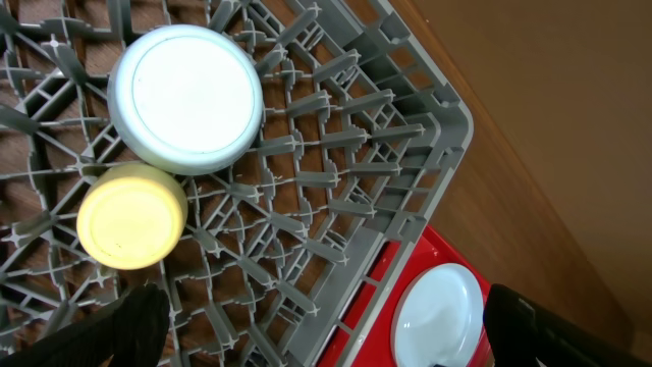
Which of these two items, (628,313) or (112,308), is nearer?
(112,308)

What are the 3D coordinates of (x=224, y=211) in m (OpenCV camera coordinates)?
(-0.100, 0.027, 0.326)

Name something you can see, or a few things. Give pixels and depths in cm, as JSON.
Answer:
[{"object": "upturned blue bowl", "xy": [185, 97], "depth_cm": 23.0}, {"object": "yellow cup", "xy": [133, 216], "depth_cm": 19.8}]

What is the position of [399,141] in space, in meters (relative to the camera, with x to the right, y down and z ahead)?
(0.095, -0.056, 0.431)

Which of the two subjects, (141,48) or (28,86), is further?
(28,86)

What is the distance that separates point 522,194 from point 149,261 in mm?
594

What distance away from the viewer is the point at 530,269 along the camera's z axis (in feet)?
1.989

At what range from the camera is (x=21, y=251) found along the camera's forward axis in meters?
0.253

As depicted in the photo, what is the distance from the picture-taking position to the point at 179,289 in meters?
0.314

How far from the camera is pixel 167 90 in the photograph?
22.5 cm

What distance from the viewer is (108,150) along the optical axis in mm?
277

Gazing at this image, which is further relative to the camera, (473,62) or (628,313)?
(628,313)

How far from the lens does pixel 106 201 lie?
192 mm

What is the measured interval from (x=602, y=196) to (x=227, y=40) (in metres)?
0.631

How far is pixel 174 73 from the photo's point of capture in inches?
8.92

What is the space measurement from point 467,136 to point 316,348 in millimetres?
279

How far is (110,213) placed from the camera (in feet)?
0.634

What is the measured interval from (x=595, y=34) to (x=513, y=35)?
0.269ft
